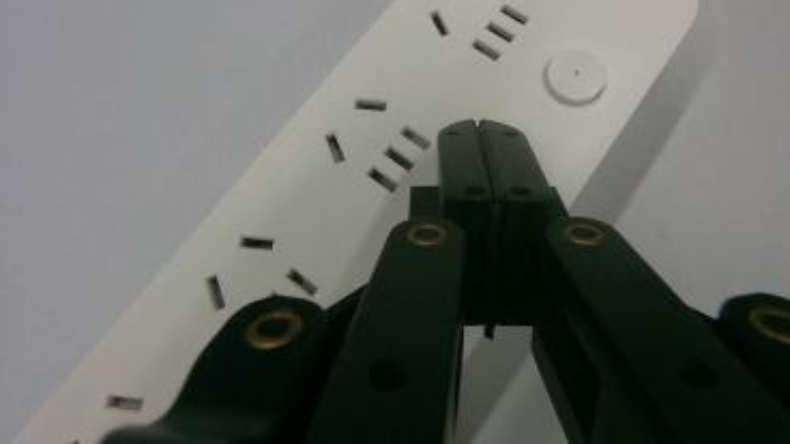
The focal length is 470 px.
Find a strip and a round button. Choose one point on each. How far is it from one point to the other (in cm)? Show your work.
Strip: pixel (421, 131), depth ≈ 11.4 cm
Round button: pixel (574, 80), depth ≈ 11.4 cm
Gap in the image plane ≈ 3.9 cm
Depth gap = 11.4 - 11.4 = 0.0 cm
Total distance = √(gap in the image plane² + depth gap²) = √(3.9² + 0.0²) = 3.9 cm
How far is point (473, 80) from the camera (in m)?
0.117
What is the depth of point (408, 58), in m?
0.119
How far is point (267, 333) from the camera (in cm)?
6.1
